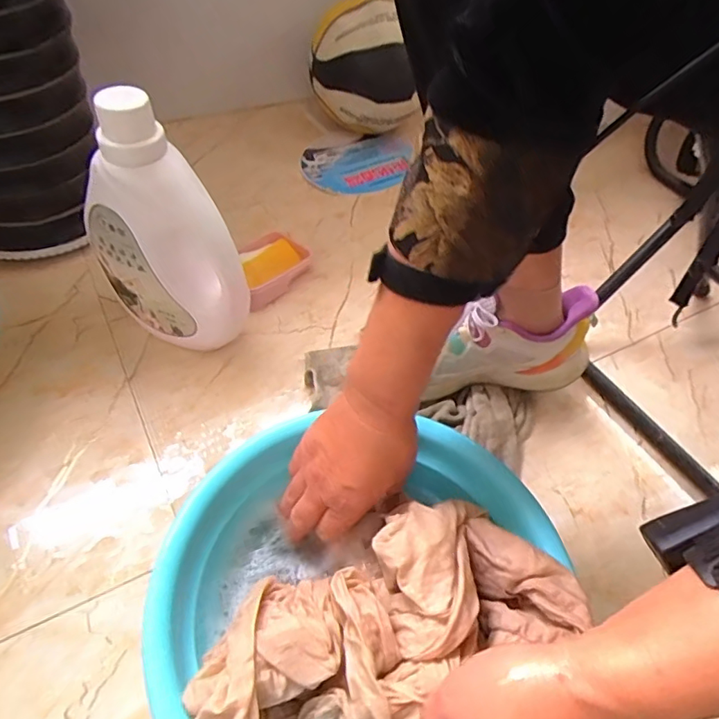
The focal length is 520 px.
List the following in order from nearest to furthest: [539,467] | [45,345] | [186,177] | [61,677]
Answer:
1. [61,677]
2. [186,177]
3. [539,467]
4. [45,345]

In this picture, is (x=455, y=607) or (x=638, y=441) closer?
(x=455, y=607)

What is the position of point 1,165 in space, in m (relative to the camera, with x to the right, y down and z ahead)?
(-0.427, -0.231, 0.621)

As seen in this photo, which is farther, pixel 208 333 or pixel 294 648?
pixel 208 333

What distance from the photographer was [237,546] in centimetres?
43.7

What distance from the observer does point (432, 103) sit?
28.7 cm

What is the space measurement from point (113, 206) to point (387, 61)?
0.605 m

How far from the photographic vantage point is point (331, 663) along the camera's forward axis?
1.139ft

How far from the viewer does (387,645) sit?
33.6 cm

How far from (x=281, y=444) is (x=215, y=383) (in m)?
0.210

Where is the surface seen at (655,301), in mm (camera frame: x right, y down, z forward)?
(435, -85, 765)

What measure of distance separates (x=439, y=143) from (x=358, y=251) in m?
0.499

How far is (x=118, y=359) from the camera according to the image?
62.7 cm

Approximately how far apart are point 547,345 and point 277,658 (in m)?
0.399

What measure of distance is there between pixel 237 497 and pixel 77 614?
0.608ft

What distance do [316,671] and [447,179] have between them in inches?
12.58

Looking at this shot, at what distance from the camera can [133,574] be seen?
477mm

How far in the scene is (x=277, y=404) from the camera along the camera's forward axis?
608mm

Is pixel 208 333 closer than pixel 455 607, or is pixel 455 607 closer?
pixel 455 607

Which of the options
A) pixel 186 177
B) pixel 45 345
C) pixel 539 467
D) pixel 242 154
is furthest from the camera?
pixel 242 154

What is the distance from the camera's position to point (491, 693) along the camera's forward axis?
263mm

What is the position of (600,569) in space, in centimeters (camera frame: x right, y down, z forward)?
(23.5, 20.4, 50.6)

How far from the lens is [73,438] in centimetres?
56.3
